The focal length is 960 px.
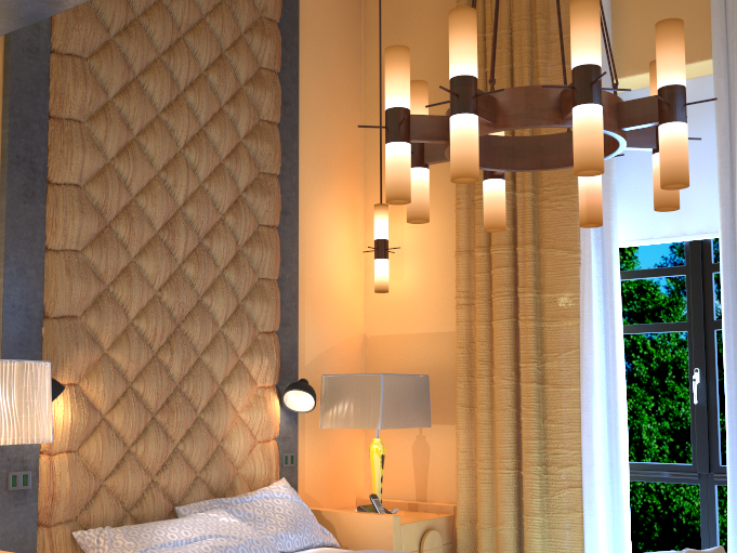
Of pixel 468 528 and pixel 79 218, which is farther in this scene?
pixel 468 528

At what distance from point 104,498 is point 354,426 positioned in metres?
1.46

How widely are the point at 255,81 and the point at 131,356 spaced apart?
5.75 feet

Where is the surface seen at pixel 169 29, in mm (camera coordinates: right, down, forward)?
(-982, -1215, 4754)

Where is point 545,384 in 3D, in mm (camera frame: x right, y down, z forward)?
(944, 577, 5116)

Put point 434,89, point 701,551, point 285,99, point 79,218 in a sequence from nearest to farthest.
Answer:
point 701,551
point 79,218
point 285,99
point 434,89

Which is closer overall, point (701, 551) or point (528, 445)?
point (701, 551)

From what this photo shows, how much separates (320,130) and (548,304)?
1.77 metres

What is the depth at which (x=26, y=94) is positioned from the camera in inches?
161

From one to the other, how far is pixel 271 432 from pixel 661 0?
308cm

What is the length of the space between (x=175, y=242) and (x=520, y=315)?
6.13 ft

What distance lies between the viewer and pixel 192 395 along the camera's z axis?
4693 millimetres

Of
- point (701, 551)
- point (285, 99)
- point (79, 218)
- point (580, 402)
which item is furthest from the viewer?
point (285, 99)

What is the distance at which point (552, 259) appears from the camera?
516 cm

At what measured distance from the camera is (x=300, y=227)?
18.4 ft

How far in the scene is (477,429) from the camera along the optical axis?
5248 millimetres

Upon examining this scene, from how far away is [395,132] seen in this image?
10.6ft

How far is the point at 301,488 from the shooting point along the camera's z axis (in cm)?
543

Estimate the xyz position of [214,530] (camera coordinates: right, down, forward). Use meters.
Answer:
(-0.69, 1.14, 4.26)

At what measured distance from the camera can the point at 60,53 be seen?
14.0 feet

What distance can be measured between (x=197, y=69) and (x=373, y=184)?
1.58m

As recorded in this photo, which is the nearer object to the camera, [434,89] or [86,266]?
[86,266]

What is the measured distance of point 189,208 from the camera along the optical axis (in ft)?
15.7
